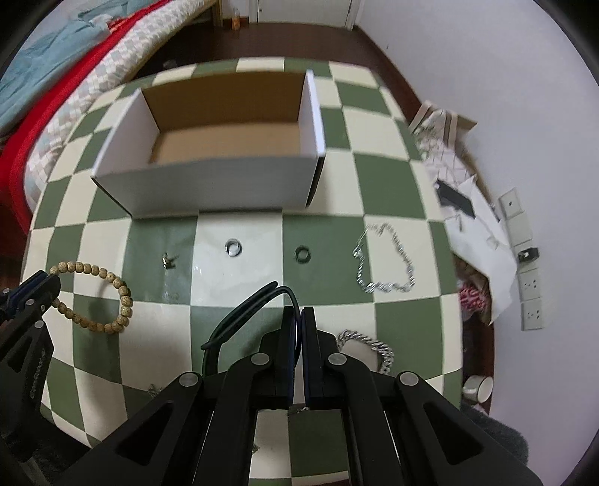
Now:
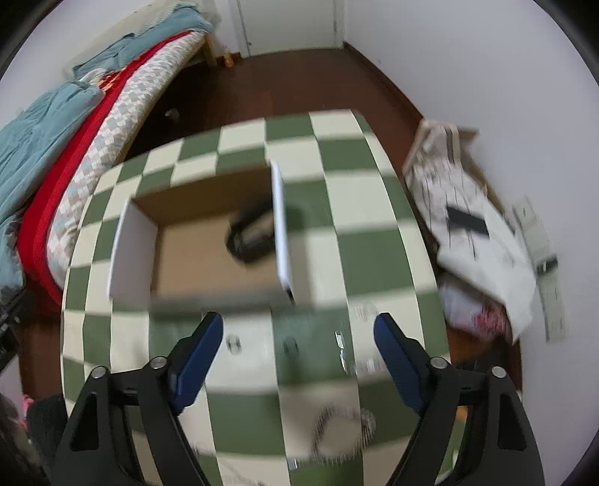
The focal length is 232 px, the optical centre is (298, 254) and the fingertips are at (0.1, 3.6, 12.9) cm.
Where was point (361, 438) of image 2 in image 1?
[377, 370]
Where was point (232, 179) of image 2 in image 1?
[261, 79]
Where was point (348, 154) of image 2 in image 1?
[364, 98]
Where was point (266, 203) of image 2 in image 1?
[288, 114]
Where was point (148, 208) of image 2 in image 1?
[155, 105]
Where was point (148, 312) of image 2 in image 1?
[130, 217]
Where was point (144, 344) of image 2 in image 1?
[119, 250]
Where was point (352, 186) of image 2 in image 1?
[368, 121]
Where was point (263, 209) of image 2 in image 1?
[283, 120]
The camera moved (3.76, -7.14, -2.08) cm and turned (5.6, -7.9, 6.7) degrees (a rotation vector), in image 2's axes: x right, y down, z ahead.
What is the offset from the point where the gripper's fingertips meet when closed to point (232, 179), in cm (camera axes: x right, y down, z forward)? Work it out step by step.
In image 1: (261, 79)
Lens distortion: too large to triangulate
Estimated depth: about 21.7 cm
Right of the camera: about -6.6 cm
Down from the camera: about -7.5 cm
Offset = (right, down, depth) - fingertips = (-6.6, -7.5, 21.7) - (0.1, 3.6, 12.9) = (-6.7, -11.1, 8.8) cm
Between the fingers? no
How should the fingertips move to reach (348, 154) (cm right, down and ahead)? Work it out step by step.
In image 1: (364, 98)
Lens distortion: too large to triangulate
Estimated depth: about 29.5 cm
Right of the camera: about 7.0 cm
Down from the camera: about -13.9 cm
Offset = (right, down, depth) - fingertips = (7.0, -13.9, 29.5) - (0.1, 3.6, 12.9) = (6.9, -17.5, 16.6) cm
Between the fingers? no
